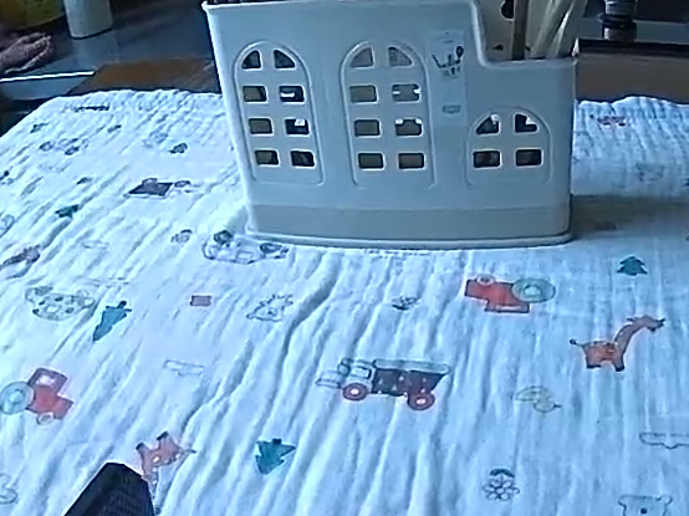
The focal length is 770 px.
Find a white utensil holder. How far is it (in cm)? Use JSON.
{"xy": [384, 119], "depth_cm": 39.4}
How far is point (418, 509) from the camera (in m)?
0.278
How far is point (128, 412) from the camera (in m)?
0.326
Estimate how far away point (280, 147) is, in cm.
41.5
